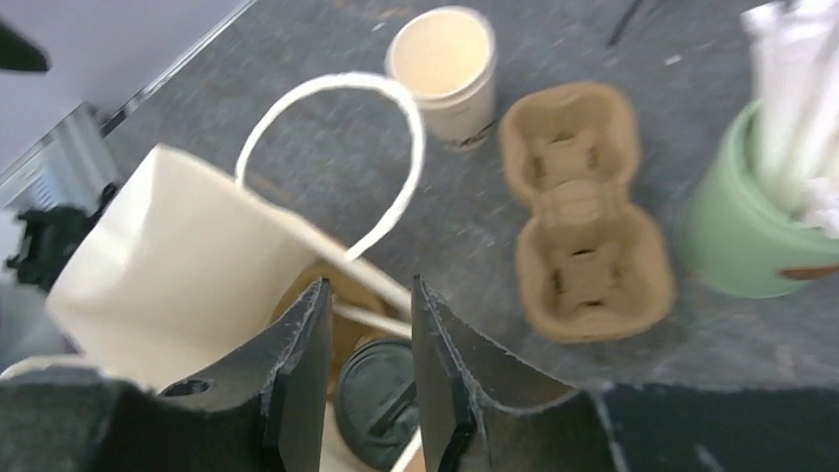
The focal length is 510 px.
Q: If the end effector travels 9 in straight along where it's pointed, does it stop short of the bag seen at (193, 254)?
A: no
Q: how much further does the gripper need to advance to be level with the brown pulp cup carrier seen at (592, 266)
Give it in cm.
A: 16.5 cm
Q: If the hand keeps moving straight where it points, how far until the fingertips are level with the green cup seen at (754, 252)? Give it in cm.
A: 11.8 cm
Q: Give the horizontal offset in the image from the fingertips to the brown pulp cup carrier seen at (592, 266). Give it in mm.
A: 182 mm to the right
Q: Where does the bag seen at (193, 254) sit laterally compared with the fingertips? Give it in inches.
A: 4.9 in to the left
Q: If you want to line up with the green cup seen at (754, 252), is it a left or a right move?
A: right
